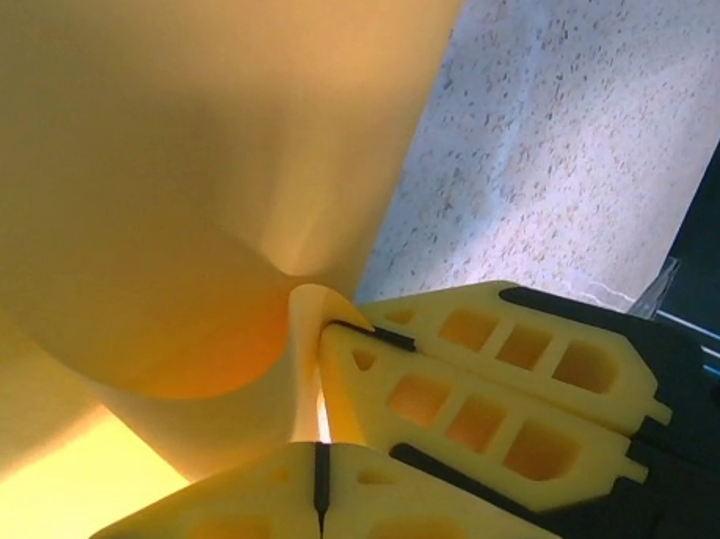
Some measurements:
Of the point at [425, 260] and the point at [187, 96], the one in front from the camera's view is the point at [187, 96].
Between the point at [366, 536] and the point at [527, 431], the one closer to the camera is the point at [366, 536].
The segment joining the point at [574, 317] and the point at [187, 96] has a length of 9 centimeters.
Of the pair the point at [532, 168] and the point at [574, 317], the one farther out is the point at [532, 168].
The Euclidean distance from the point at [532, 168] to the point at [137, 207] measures 15 centimeters.
